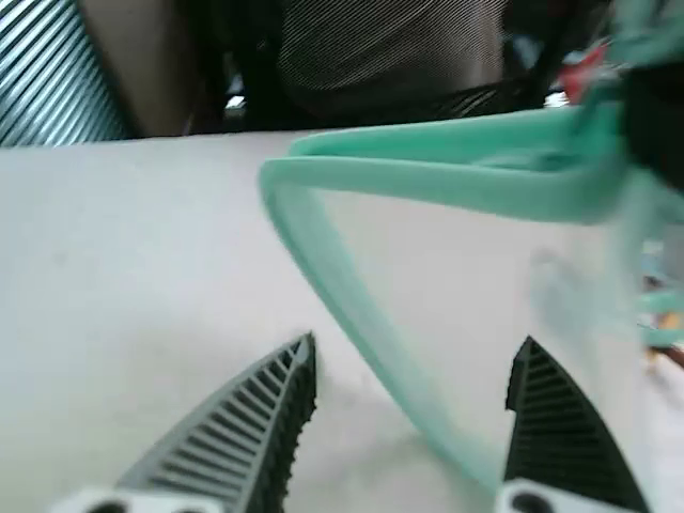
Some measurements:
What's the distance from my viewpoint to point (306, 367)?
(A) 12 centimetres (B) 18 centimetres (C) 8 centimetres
(A) 12 centimetres
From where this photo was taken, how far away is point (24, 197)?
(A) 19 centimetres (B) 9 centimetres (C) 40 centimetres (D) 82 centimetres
(C) 40 centimetres
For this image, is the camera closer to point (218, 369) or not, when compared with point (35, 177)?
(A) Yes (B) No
(A) Yes
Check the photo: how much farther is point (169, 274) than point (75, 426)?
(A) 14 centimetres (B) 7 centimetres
(B) 7 centimetres
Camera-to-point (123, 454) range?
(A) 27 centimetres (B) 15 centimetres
(A) 27 centimetres
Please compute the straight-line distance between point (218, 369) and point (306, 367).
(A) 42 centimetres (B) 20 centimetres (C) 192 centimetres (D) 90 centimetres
(B) 20 centimetres
